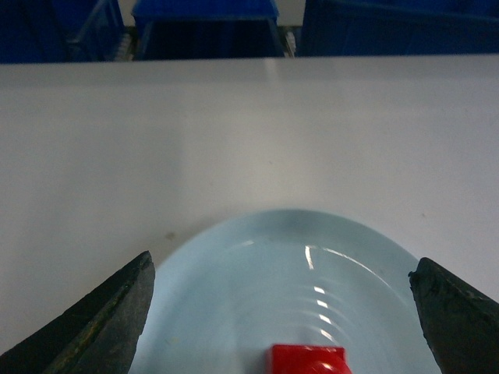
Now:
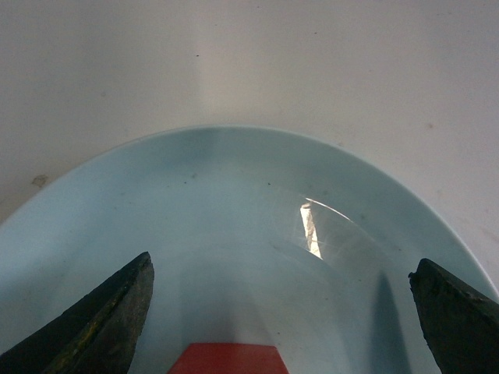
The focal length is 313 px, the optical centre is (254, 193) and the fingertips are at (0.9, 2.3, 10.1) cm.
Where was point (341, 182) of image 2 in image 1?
[368, 248]
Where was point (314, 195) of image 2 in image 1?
[350, 255]
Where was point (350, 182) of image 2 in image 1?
[373, 248]
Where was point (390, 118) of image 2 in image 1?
[397, 209]
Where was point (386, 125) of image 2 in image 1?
[395, 213]
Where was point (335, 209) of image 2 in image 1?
[364, 266]
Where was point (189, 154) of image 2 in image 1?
[272, 225]
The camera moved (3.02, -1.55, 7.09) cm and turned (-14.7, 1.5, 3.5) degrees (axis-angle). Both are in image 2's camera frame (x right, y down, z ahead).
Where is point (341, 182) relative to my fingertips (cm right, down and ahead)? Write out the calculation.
In image 1: (368, 248)
Lens distortion: small
With the camera's turn undone = (368, 248) rotated by (14.7, -1.5, -3.5) degrees = (358, 160)
Shift in y = 160 - 182 = -22 px
Pixels from centre = 160 - 193 = -33 px
Depth = (focal length × move down - pixels from centre × move ahead) / shift = (313 × (-1.55) - (-33) × 7.09) / (-22) = (-485.15 - (-233.97)) / (-22) = -251.18 / (-22) = 11.4 cm
Right of the camera = (x - centre x) × depth / focal length = (341 - 254) × 11.4 / 313 = 3.2 cm
Down from the camera = (y - centre y) × depth / focal length = (182 - 193) × 11.4 / 313 = -0.4 cm
From the fingertips = (right, down, depth) - fingertips = (3.2, -0.4, 11.4) - (0.9, 2.3, 10.1) = (2.3, -2.7, 1.3) cm
Between the fingers? no
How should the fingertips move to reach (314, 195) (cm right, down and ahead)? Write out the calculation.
In image 1: (350, 255)
Lens distortion: small
With the camera's turn undone = (350, 255) rotated by (14.7, -1.5, -3.5) degrees = (341, 168)
Shift in x = 341 - 314 = 27 px
Pixels from centre = 341 - 254 = 87 px
Depth = (focal length × move right - pixels from centre × move ahead) / shift = (313 × 3.02 - 87 × 7.09) / 27 = (945.26 - 616.83) / 27 = 328.43 / 27 = 12.2 cm
Right of the camera = (x - centre x) × depth / focal length = (314 - 254) × 12.2 / 313 = 2.3 cm
Down from the camera = (y - centre y) × depth / focal length = (195 - 193) × 12.2 / 313 = 0.1 cm
From the fingertips = (right, down, depth) - fingertips = (2.3, 0.1, 12.2) - (0.9, 2.3, 10.1) = (1.4, -2.2, 2.1) cm
Between the fingers? no
